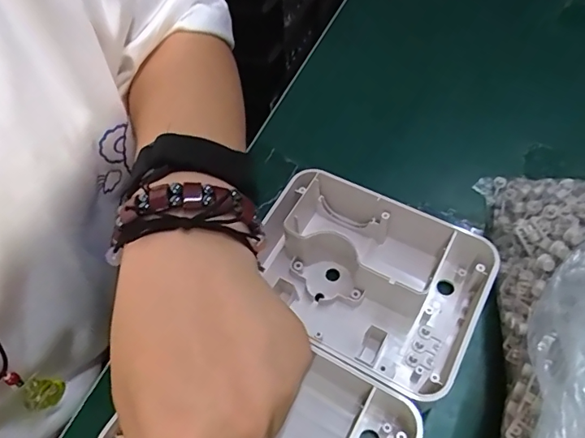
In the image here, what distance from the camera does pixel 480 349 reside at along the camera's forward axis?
0.887 ft

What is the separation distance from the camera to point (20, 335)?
0.704 ft

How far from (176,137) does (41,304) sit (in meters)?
0.101

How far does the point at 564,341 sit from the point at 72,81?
0.233 meters

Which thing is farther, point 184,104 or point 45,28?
point 184,104

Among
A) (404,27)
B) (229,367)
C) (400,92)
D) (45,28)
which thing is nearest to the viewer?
(229,367)

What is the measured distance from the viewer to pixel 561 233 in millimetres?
241

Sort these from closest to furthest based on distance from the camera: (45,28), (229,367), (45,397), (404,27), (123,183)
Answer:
1. (229,367)
2. (45,28)
3. (45,397)
4. (123,183)
5. (404,27)

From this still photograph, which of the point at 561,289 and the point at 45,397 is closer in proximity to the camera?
the point at 561,289

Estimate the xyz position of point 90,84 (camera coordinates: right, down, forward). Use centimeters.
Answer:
(-9.9, -6.6, 23.1)

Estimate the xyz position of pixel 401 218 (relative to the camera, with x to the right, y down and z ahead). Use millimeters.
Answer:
(66, 0, 284)

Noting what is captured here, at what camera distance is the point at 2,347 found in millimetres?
207

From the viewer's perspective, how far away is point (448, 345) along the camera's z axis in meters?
0.265

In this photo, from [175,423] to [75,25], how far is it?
0.571 feet

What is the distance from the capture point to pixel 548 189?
275 mm

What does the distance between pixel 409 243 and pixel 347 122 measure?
2.275ft

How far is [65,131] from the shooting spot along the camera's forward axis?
220 mm

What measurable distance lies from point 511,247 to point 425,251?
1.94 inches

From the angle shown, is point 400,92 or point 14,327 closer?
point 14,327

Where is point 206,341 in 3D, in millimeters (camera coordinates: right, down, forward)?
(-31, 44, 172)

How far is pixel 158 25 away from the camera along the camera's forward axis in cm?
27.4

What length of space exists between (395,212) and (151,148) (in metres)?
0.144

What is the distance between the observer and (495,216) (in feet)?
1.019
